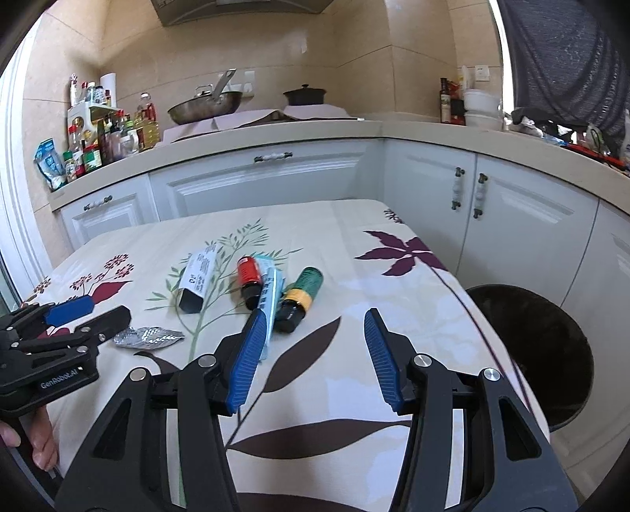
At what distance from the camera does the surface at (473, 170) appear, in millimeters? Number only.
495
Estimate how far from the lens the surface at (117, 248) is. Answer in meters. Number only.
0.38
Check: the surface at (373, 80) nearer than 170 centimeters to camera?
Yes.
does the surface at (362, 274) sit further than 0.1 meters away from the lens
Yes.
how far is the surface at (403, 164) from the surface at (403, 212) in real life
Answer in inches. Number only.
7
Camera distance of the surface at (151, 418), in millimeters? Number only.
51
